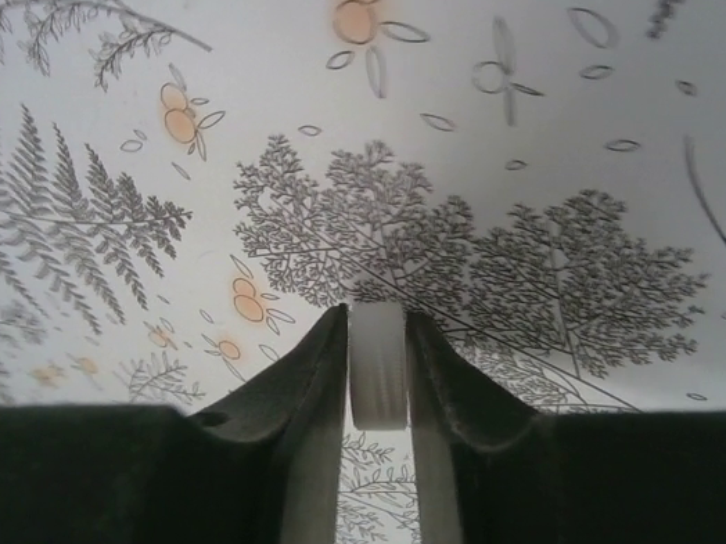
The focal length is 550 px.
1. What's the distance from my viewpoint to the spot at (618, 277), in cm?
11.9
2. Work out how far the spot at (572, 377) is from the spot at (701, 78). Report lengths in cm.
7.6
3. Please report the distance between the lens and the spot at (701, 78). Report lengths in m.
0.093
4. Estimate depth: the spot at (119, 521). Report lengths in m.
0.037
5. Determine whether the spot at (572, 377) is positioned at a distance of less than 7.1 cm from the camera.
No.
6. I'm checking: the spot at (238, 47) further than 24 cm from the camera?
No.
